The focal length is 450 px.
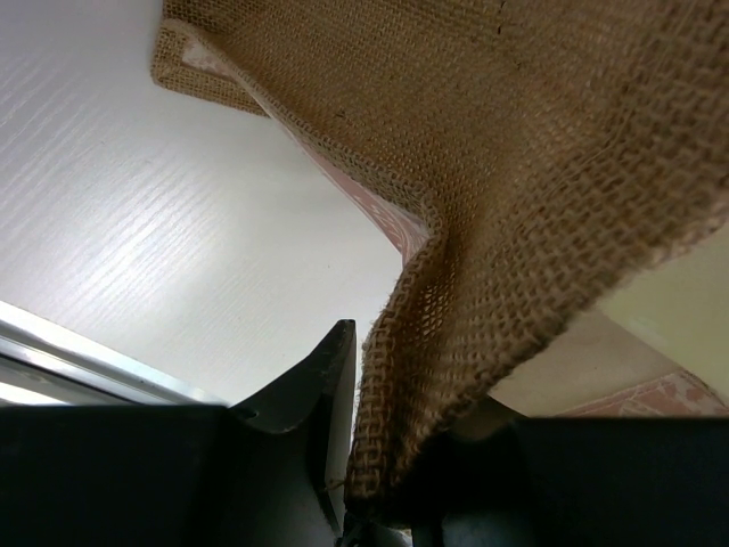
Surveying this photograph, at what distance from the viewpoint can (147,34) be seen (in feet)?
0.666

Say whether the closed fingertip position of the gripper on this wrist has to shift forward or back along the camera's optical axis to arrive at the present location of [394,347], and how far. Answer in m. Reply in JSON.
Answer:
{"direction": "back", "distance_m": 0.057}

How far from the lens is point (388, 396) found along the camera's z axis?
0.290 ft

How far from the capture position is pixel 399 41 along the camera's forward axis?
0.127 m

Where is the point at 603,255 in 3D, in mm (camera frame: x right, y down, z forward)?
(35, -3, 67)

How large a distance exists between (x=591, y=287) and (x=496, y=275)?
17mm

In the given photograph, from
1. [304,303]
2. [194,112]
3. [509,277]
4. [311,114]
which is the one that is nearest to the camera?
[509,277]

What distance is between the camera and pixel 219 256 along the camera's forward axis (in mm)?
279

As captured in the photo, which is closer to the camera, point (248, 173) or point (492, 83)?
point (492, 83)

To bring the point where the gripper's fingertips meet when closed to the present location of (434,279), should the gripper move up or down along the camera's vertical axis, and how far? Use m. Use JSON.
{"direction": "up", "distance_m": 0.018}

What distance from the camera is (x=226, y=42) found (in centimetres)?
20.0

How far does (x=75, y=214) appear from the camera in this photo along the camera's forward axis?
0.729ft

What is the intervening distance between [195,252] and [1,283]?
0.094 meters

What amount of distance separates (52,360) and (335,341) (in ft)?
0.713

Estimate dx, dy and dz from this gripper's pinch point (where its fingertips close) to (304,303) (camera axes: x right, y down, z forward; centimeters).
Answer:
(-5.1, 0.3, 19.0)

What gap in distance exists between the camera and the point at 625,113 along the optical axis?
2.87 inches

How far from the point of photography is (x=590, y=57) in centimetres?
8.1

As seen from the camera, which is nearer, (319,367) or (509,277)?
(509,277)

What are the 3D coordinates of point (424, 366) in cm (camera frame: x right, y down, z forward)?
(1.1, 1.8, 8.8)

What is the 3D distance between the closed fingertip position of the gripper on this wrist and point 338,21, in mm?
107

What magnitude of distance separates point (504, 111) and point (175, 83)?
0.181 metres

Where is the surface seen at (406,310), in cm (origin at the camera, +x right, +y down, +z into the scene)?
(0.8, 0.8, 9.4)

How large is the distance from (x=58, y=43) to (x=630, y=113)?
0.222 metres

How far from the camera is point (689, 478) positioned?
0.030 m

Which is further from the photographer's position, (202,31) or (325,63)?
(202,31)

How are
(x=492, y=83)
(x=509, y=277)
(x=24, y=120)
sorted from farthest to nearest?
(x=24, y=120) → (x=492, y=83) → (x=509, y=277)

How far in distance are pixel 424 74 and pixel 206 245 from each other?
19.5 cm
